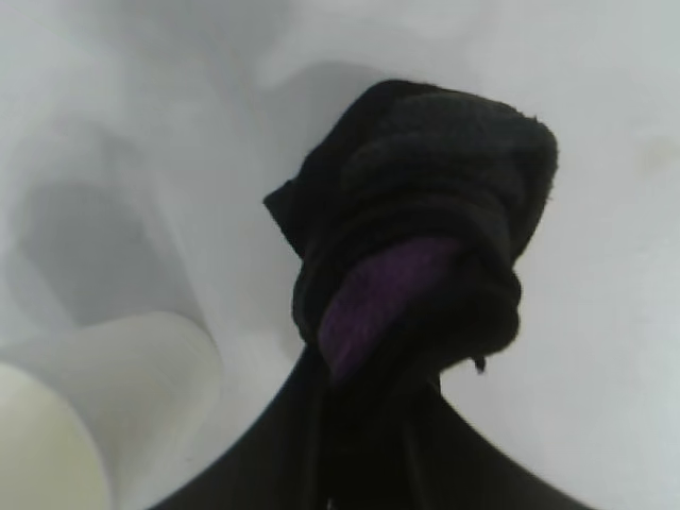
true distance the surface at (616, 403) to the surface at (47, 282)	20.7 centimeters
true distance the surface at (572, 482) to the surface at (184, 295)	14.8 centimeters
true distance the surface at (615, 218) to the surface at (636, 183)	1.2 centimeters
